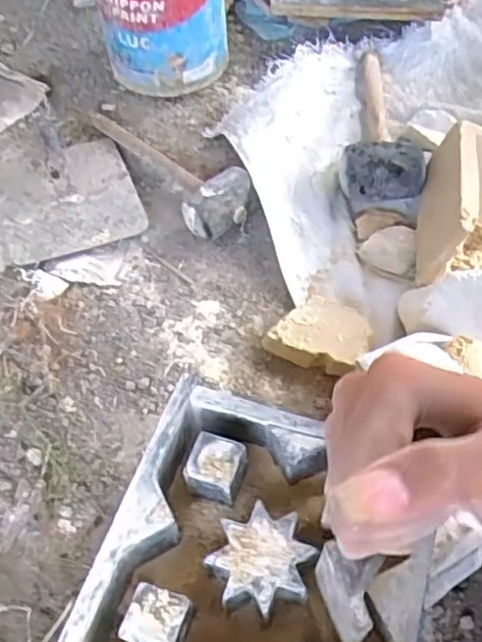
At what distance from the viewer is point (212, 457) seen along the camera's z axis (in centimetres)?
51.1

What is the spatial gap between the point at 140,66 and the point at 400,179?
1.281 feet

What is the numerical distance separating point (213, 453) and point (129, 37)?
61.5cm

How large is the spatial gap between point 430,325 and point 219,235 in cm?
27.1

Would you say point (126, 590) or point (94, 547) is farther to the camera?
point (94, 547)

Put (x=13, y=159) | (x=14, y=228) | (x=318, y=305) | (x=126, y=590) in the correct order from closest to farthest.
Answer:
(x=126, y=590) → (x=318, y=305) → (x=14, y=228) → (x=13, y=159)

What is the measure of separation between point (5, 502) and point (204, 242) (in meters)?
0.36

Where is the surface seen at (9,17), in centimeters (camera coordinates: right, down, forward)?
(-36.2, -47.7, 106.6)

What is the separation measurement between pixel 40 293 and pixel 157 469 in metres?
0.31

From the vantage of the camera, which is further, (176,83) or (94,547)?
(176,83)

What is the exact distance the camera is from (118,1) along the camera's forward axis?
33.26 inches

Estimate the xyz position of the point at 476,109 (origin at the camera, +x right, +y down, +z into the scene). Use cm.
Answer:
(32.4, -29.1, 89.9)

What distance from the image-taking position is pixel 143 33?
87.2 cm

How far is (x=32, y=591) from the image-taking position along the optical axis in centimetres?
58.9

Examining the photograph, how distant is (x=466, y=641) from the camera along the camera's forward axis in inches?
21.94

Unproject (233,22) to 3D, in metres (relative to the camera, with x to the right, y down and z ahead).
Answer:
(-0.011, -0.467, 1.045)

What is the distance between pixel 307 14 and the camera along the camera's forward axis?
956 mm

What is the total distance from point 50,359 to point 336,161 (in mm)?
435

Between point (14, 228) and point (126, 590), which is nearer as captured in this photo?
point (126, 590)

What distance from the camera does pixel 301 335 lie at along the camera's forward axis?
0.69 metres

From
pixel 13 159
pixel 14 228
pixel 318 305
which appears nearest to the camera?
pixel 318 305

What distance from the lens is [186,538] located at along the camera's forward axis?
1.740ft

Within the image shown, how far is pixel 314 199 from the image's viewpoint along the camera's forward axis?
2.766 ft
